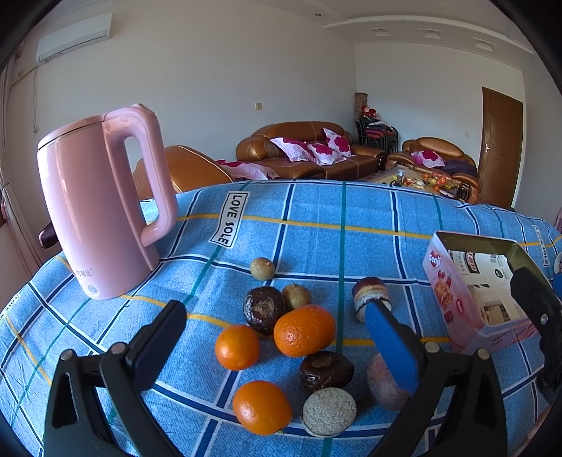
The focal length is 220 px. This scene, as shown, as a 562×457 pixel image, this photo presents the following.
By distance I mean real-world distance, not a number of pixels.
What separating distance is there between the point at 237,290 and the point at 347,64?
15.332ft

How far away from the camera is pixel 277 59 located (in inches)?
83.72

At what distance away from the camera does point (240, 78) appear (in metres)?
1.972

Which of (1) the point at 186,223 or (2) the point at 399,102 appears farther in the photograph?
(2) the point at 399,102

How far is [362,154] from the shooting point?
285.7cm

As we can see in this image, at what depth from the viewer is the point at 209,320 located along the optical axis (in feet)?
0.600

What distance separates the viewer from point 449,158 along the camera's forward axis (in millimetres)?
2405

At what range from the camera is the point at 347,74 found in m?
3.063

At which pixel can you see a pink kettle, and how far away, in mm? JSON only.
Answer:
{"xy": [98, 210], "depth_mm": 175}

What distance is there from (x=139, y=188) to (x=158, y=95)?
1.038m

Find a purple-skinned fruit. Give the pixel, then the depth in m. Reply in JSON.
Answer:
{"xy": [384, 386], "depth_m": 0.096}

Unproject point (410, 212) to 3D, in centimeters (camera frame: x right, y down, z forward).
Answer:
(19.8, -4.1, 26.8)

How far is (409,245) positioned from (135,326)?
34.0cm

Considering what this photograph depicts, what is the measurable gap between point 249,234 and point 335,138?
9.627 ft

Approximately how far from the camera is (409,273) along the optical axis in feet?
0.722

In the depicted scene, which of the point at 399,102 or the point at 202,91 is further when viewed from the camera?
the point at 399,102

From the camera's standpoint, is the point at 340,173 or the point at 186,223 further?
the point at 340,173

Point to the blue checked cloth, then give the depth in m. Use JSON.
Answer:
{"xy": [316, 218], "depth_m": 0.287}

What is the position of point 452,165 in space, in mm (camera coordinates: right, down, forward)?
(2644, -1112, 2238)

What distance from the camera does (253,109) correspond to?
2.260 m
